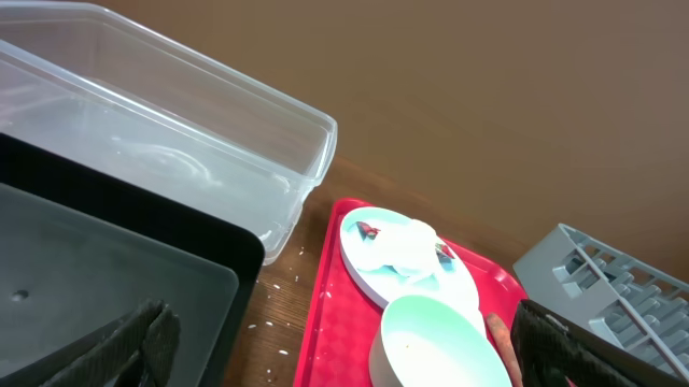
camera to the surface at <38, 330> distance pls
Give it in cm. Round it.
approx. 21 centimetres
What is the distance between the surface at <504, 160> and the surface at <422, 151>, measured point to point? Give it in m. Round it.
approx. 0.14 metres
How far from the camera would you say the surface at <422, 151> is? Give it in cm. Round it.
approx. 60 centimetres
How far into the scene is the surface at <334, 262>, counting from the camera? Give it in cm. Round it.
approx. 38 centimetres
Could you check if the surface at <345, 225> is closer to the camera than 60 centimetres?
yes
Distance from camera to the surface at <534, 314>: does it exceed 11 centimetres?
no
